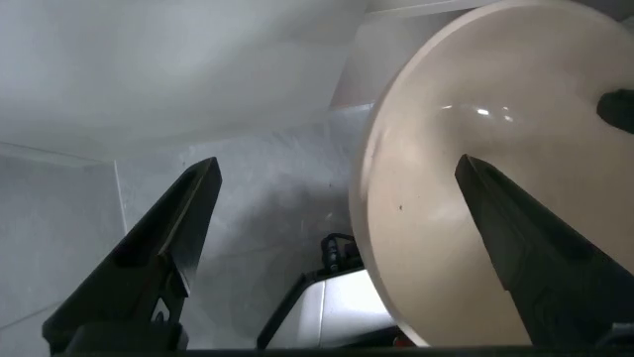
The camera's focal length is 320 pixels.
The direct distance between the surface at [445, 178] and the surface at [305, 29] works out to 7.1 inches.
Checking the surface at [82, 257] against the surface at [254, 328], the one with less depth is the surface at [82, 257].
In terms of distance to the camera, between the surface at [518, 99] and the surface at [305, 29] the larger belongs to the surface at [305, 29].
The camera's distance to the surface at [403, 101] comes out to 5.7 inches.
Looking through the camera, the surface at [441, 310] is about 5.8 inches away.
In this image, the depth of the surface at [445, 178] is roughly 6.8 inches.
